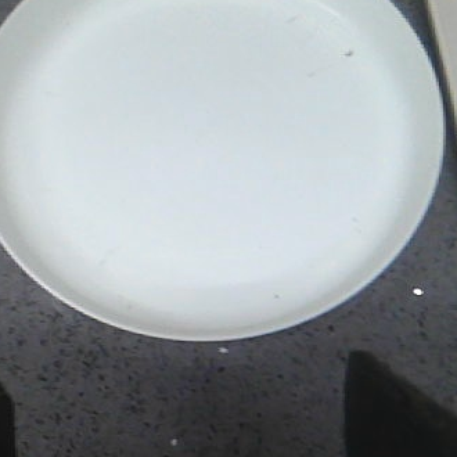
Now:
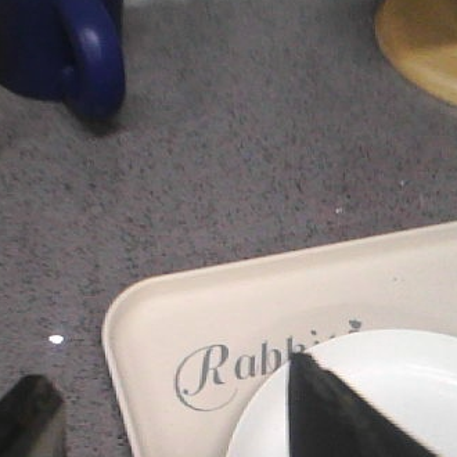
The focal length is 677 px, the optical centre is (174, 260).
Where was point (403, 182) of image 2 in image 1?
out of view
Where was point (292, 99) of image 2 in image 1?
out of view
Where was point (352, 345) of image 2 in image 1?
out of view
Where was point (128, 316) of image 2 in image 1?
out of view
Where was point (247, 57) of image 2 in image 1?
out of view
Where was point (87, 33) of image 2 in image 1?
out of view
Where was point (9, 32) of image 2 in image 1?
out of view
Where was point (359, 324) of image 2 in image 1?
out of view
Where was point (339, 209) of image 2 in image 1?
out of view
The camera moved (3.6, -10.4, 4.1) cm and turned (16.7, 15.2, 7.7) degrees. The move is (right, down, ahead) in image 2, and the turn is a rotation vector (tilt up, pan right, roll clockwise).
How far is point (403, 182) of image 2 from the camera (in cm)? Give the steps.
Match in image 1: out of view, so can't triangulate
Estimated depth: about 41.0 cm
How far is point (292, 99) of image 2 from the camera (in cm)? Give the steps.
Match in image 1: out of view, so can't triangulate
Estimated depth: about 45.2 cm
